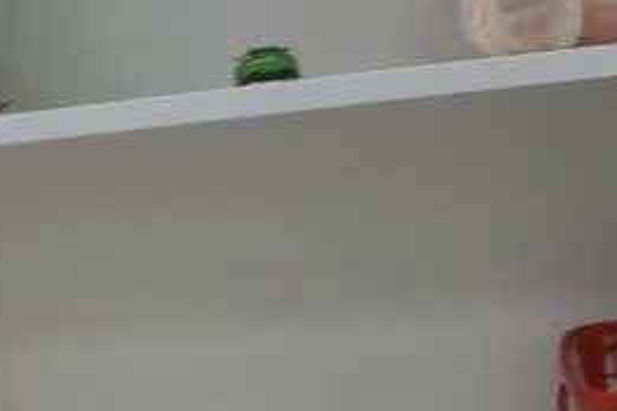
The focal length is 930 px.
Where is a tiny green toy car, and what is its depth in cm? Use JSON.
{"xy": [266, 64], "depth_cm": 59.0}
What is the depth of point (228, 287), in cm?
82.6
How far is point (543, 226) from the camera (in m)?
0.79
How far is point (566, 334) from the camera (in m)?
0.76
